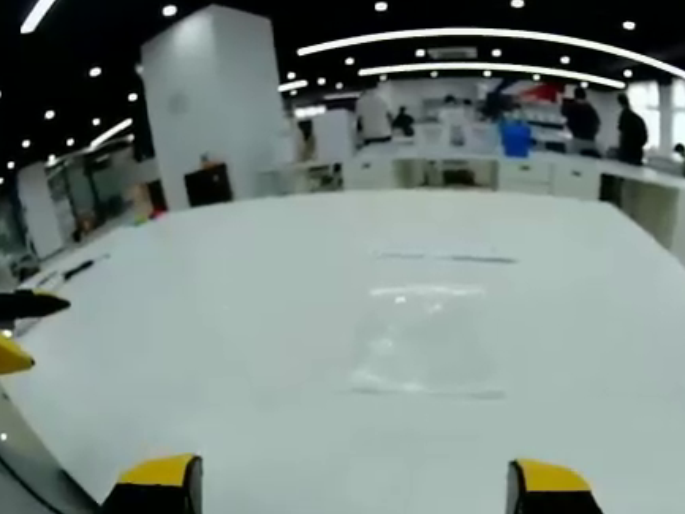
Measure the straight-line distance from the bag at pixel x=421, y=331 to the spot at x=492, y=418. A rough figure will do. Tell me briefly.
I'd say 158 millimetres.
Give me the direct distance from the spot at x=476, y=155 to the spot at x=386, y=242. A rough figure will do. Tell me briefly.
I get 1876 millimetres.
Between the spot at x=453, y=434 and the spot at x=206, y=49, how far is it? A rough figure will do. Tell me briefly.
Best guess: 3100 millimetres.
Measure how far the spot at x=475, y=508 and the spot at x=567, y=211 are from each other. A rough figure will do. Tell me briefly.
About 947 millimetres.
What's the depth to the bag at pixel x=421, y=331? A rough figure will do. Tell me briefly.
The camera is 402 millimetres from the bag at pixel x=421, y=331.
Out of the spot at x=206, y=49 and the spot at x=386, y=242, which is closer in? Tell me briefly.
The closer one is the spot at x=386, y=242.
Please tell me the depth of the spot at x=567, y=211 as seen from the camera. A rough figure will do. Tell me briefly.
It's roughly 848 millimetres from the lens.
